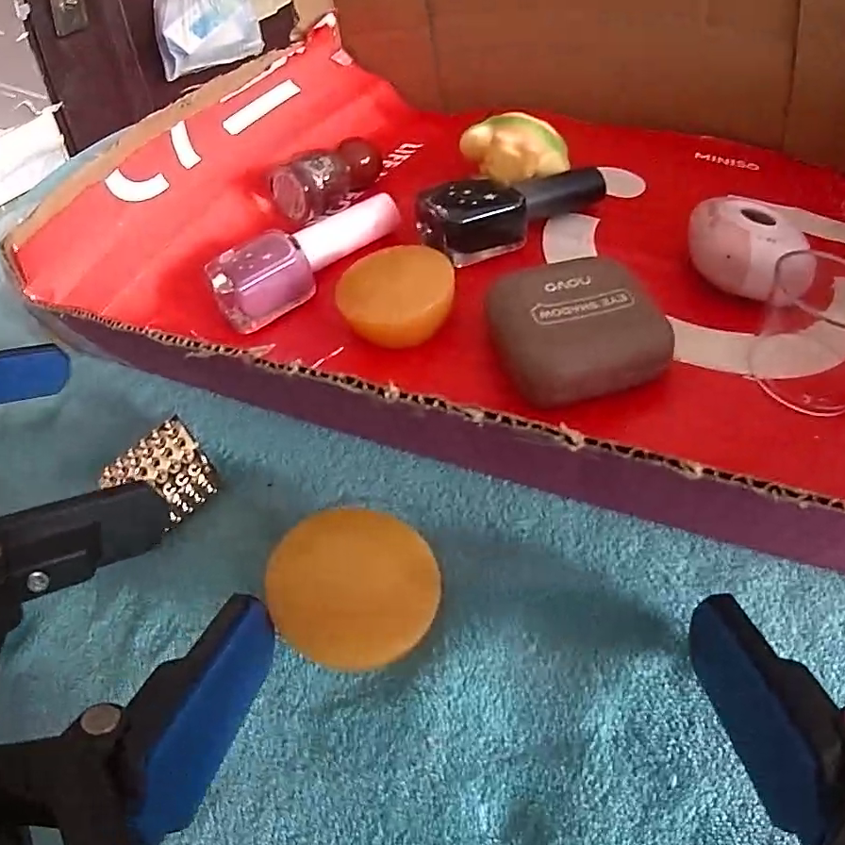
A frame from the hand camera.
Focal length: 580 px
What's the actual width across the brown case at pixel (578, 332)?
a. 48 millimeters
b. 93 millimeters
a
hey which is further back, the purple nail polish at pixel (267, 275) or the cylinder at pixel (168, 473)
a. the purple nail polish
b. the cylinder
a
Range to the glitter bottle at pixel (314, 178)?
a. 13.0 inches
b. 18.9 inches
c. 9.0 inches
c
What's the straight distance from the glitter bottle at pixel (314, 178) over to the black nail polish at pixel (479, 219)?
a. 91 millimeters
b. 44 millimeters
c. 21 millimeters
a
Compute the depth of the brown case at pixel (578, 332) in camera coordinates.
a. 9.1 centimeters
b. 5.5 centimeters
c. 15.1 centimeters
c
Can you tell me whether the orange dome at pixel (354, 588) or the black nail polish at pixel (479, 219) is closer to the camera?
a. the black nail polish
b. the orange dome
b
